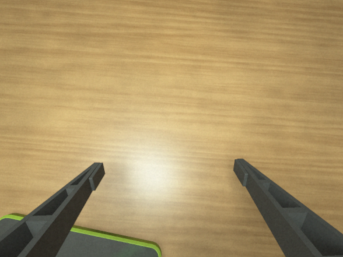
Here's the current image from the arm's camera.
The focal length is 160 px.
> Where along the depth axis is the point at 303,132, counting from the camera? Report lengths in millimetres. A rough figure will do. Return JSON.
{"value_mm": 161}
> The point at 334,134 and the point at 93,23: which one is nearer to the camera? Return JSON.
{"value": "point at 334,134"}
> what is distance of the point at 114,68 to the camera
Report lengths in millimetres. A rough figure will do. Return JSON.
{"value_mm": 176}
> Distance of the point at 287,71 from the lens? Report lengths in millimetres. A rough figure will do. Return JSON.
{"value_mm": 177}
